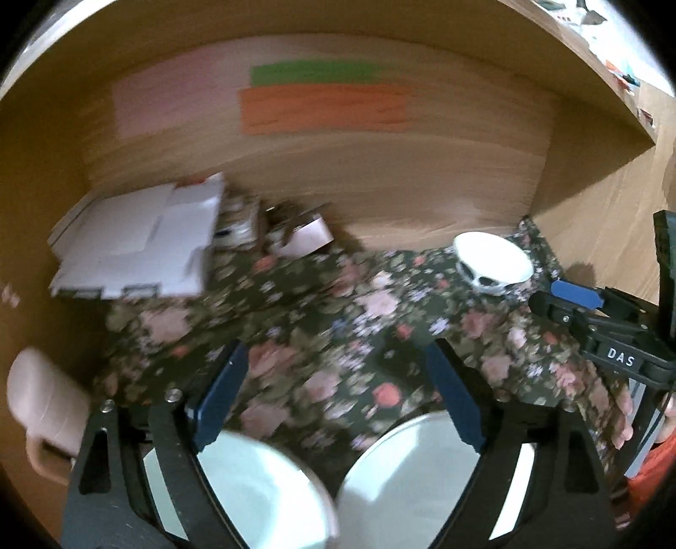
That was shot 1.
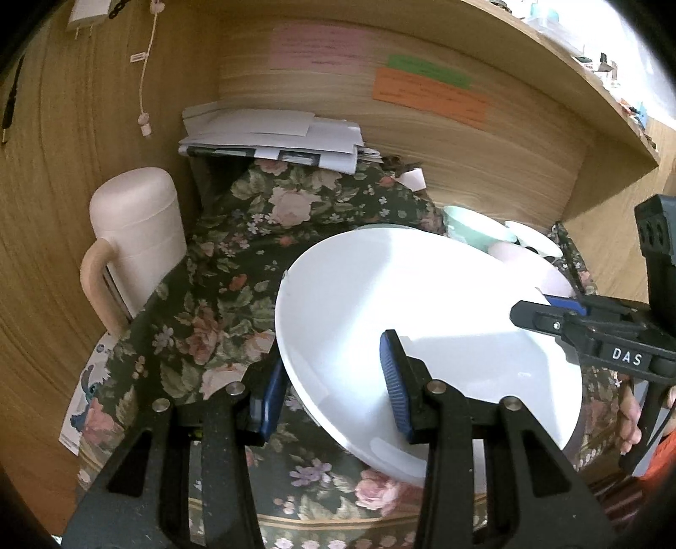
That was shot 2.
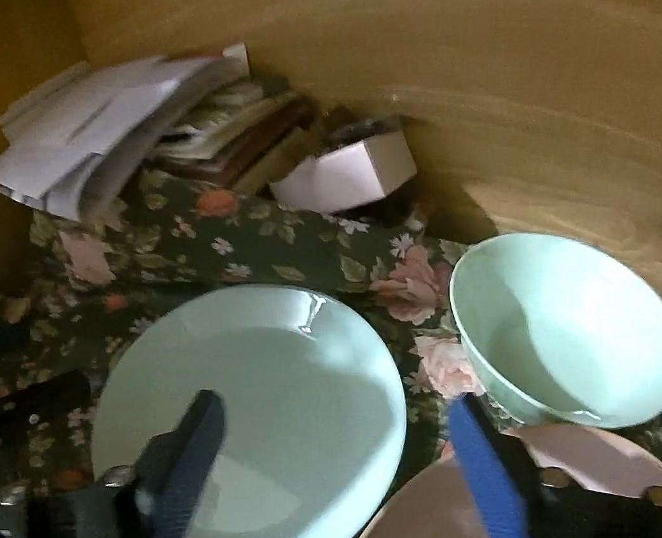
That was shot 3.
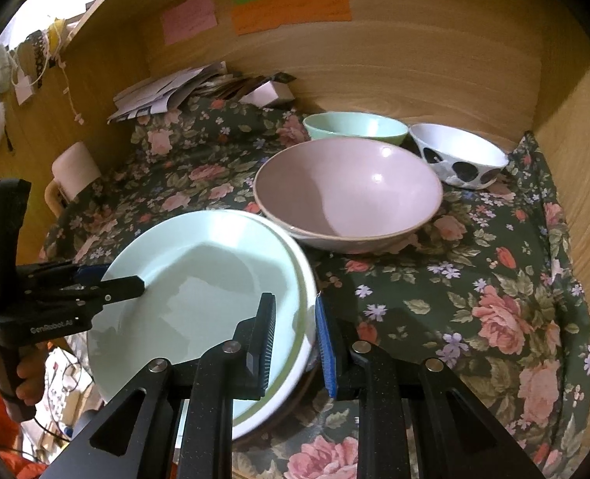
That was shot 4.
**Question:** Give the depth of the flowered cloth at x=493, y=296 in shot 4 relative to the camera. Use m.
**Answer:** 0.142 m

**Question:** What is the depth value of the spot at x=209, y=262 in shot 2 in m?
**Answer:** 0.267 m

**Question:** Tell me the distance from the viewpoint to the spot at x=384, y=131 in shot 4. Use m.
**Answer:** 0.317 m

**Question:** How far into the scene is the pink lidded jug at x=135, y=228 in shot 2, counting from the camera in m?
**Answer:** 0.144 m

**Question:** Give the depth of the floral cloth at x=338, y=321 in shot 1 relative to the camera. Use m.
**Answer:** 0.316 m

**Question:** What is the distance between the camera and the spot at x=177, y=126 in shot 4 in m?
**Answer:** 0.326 m

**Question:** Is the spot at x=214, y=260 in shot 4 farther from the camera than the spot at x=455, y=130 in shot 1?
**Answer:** nope

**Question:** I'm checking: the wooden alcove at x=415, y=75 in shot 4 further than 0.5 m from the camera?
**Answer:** nope

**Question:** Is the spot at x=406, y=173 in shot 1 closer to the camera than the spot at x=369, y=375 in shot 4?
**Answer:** nope

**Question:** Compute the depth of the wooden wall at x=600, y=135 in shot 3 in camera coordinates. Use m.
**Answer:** 0.187 m

